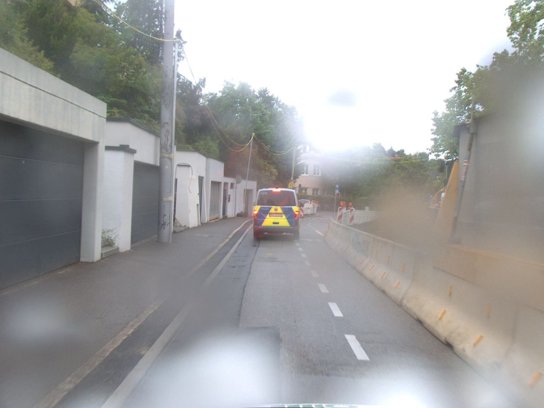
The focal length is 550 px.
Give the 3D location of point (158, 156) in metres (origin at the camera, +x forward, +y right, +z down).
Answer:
(17.21, -3.53, -1.42)

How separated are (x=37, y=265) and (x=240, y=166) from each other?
109 feet

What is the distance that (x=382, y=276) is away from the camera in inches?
394

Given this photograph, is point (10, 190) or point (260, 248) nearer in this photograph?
point (10, 190)

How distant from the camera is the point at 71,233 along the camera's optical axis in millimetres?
10484

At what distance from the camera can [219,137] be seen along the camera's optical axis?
40554mm

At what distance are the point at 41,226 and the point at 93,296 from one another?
2002 mm

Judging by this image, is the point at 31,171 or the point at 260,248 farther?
the point at 260,248

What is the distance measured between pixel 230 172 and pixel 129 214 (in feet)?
100

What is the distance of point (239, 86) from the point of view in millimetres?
50750

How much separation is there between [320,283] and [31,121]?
17.8 ft

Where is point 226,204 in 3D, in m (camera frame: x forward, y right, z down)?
(37.63, -3.12, 0.06)

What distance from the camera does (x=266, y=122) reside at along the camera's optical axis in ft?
179

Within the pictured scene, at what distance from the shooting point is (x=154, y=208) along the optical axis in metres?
18.4

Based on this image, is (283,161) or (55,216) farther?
(283,161)

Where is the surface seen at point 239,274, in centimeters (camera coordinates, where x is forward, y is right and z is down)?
(1108, -65, 135)

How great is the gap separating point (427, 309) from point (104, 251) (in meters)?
7.10

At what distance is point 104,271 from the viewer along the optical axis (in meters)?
10.1

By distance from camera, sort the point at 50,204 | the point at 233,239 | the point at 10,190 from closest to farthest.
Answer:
1. the point at 10,190
2. the point at 50,204
3. the point at 233,239

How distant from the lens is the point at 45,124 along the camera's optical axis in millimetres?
8314

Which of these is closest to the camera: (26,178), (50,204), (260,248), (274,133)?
(26,178)

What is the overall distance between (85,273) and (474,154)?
22.1 feet

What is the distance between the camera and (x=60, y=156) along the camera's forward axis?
32.3ft
